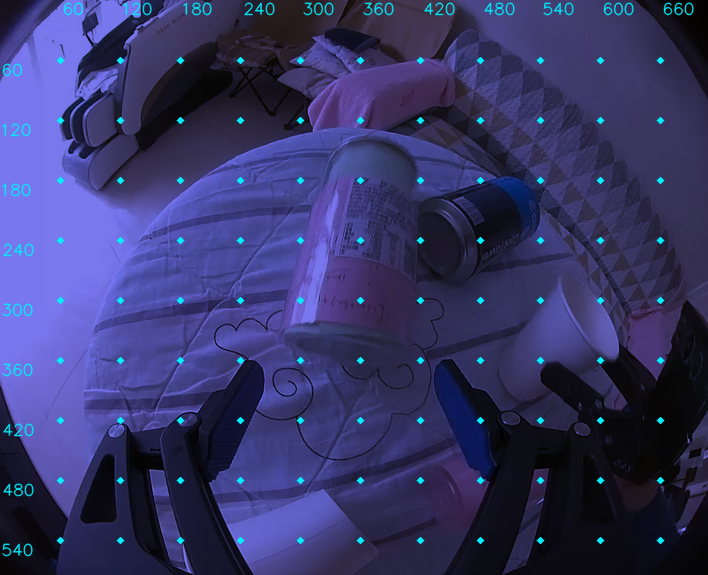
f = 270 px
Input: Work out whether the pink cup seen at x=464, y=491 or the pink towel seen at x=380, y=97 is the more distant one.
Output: The pink towel.
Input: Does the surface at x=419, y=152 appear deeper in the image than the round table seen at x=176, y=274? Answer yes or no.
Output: Yes.
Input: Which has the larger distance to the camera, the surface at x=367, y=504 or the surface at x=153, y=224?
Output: The surface at x=153, y=224.
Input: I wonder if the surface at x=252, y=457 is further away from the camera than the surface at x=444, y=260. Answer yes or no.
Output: No.
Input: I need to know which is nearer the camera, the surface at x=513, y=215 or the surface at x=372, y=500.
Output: The surface at x=372, y=500.
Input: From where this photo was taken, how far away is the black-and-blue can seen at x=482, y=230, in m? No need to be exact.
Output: 0.16 m.
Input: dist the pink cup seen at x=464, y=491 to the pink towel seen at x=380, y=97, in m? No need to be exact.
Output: 0.79 m.
